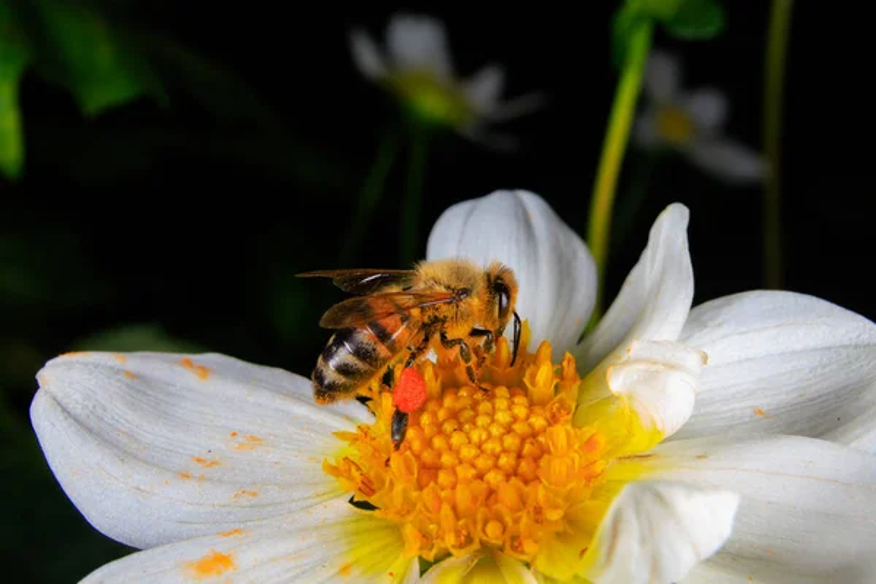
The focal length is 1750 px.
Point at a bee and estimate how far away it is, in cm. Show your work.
Position in the image: (412, 323)
Edges: (319, 358), (517, 288)
Apparent span = √((517 − 319)² + (358 − 288)²) = 210 px
Physical span ≈ 1.2 cm
Distance from the camera = focal length × physical span ÷ apparent span = 1750 × 1.2 ÷ 210 = 10.0 cm
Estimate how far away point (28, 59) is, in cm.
11.2
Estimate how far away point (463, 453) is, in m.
0.100
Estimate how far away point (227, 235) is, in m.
0.139
